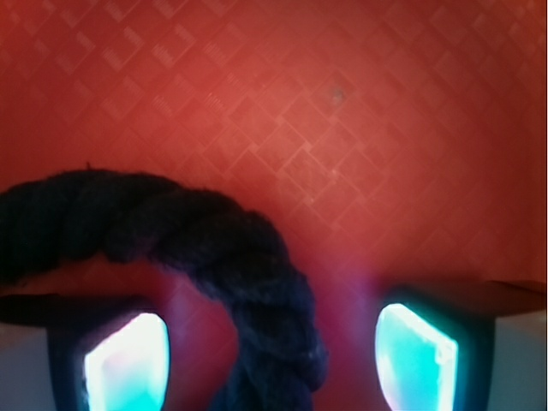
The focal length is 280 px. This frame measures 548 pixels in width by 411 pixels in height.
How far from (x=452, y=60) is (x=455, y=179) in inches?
1.11

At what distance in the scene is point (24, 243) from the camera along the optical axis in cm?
5.0

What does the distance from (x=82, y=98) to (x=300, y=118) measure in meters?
0.05

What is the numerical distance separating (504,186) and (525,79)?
0.03m

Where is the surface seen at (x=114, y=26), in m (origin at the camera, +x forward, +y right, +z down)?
(0.060, -0.033, -0.041)

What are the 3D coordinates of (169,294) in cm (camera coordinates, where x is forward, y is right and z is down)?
(6.4, -2.1, 1.9)

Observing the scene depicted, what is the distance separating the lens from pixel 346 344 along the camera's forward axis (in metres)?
0.07

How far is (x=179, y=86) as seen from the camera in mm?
61

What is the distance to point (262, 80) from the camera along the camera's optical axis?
6.1 centimetres

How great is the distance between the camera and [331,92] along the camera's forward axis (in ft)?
0.20

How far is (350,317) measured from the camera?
65 millimetres

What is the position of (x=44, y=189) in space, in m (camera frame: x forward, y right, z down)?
(0.051, -0.041, -0.004)

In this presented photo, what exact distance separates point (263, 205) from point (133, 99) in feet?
0.12

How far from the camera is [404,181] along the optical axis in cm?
6.4

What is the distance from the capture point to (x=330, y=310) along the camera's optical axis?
65mm

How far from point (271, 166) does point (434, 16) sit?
5.3 centimetres

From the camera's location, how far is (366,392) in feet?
0.22

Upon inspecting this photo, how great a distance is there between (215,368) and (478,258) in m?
0.07
